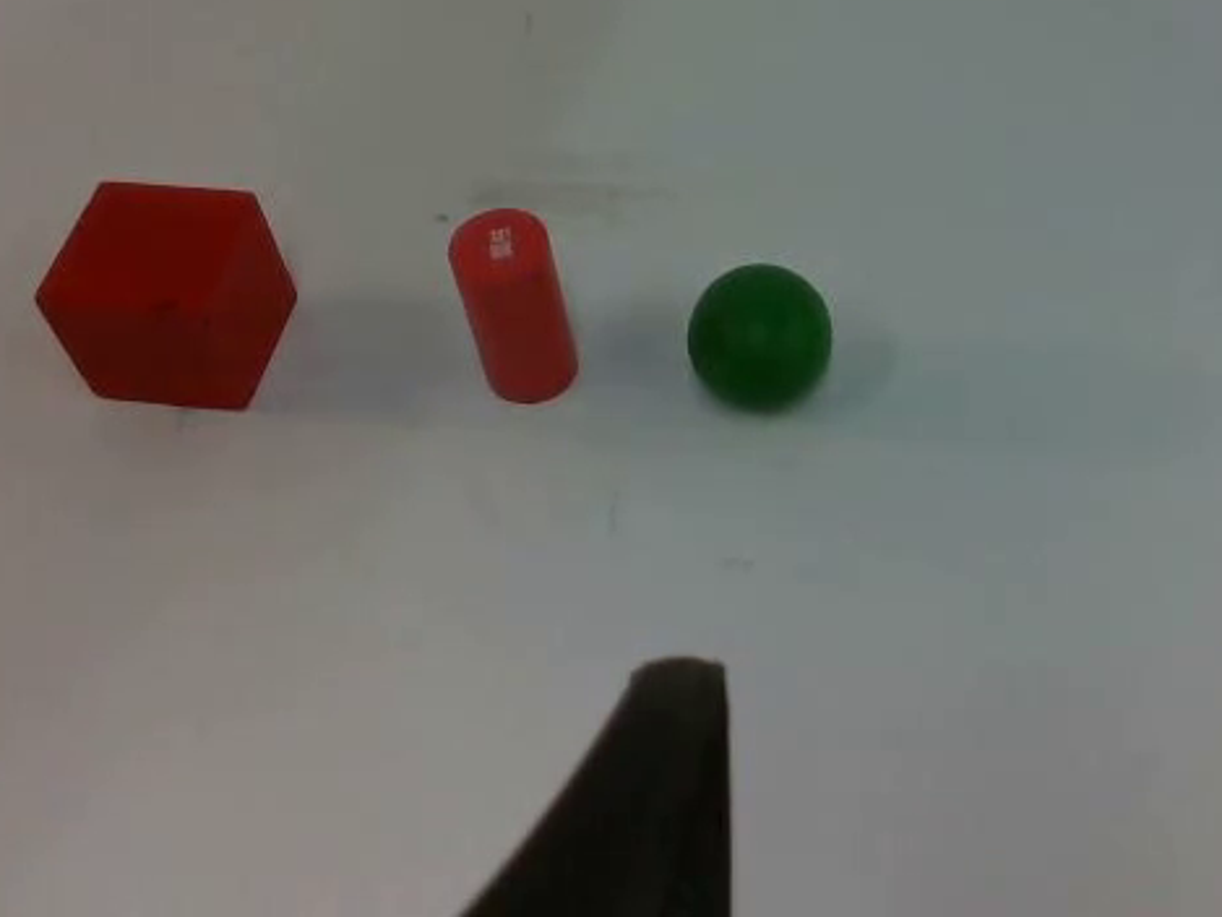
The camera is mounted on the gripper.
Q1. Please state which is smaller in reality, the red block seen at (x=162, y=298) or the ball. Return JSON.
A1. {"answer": "ball"}

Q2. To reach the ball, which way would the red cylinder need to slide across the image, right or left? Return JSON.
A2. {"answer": "right"}

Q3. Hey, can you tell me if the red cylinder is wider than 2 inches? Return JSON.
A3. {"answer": false}

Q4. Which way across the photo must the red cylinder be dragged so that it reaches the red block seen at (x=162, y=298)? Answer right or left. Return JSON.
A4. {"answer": "left"}

